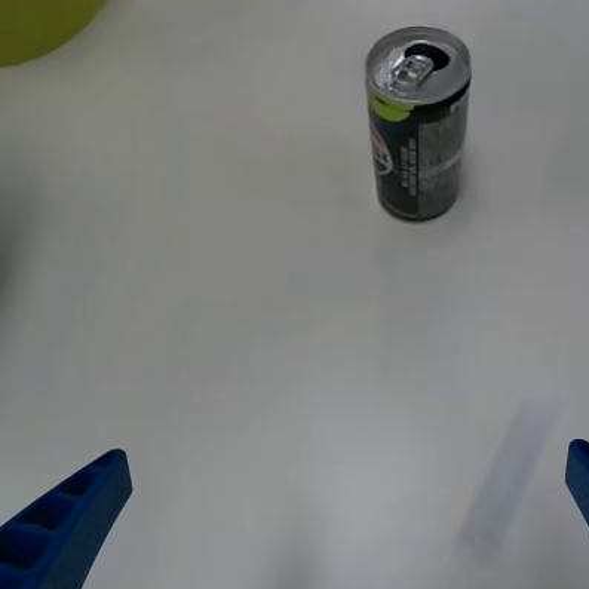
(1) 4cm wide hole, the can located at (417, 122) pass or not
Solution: No
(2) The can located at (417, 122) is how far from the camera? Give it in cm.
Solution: About 28.6cm
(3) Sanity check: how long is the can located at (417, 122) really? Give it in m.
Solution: About 0.110m
